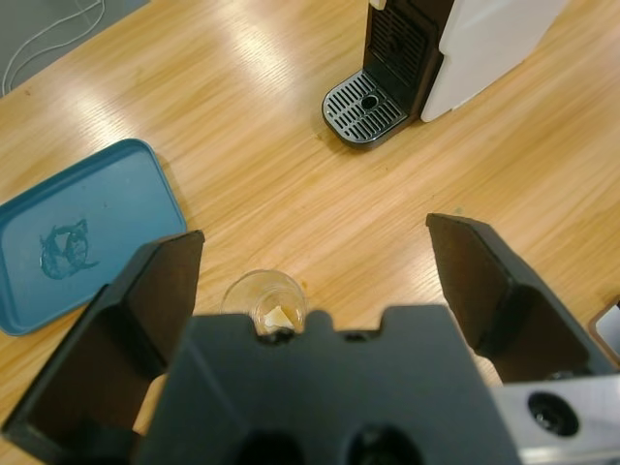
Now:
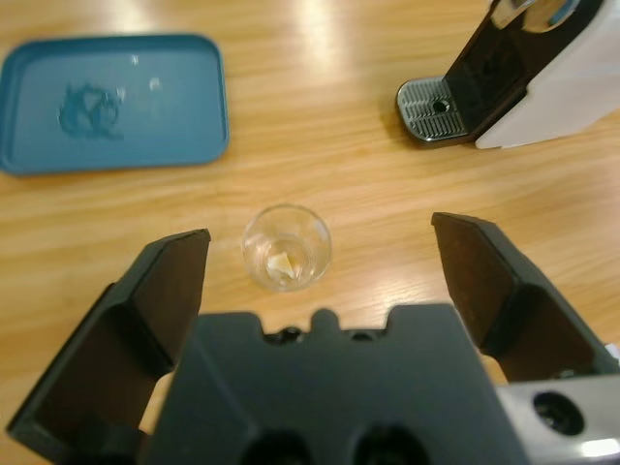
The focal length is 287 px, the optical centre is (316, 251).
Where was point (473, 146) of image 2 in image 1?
[421, 123]
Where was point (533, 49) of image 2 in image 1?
[426, 13]
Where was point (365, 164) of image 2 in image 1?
[320, 188]
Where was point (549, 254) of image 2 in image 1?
[549, 196]
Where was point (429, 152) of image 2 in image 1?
[379, 149]
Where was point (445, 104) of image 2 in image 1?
[373, 96]
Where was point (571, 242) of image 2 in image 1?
[569, 173]
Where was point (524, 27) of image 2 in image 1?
out of view
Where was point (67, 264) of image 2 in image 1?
hidden
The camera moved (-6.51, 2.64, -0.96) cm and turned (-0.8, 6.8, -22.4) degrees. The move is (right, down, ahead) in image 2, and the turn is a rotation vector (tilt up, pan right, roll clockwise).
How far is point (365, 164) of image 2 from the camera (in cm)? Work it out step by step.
Same point in image 1: (320, 188)
Lens distortion: small
With the camera's turn undone = (320, 188) rotated by (0.8, -6.8, 22.4) degrees = (311, 184)
Disparity in x = 311 - 365 = -54 px
Pixels from centre = 311 - 316 = -5 px
Depth = (focal length × move right - pixels from centre × move ahead) / disparity = (287 × (-6.51) - (-5) × (-0.96)) / (-54) = (-1868.37 - 4.8) / (-54) = -1873.17 / (-54) = 34.7 cm
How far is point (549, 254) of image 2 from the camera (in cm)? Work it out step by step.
Same point in image 1: (549, 196)
Lens distortion: small
With the camera's turn undone = (549, 196) rotated by (0.8, -6.8, 22.4) degrees = (502, 276)
Disparity in x = 502 - 549 = -47 px
Pixels from centre = 502 - 316 = 186 px
Depth = (focal length × move right - pixels from centre × move ahead) / disparity = (287 × (-6.51) - 186 × (-0.96)) / (-47) = (-1868.37 - (-178.56)) / (-47) = -1689.81 / (-47) = 36.0 cm
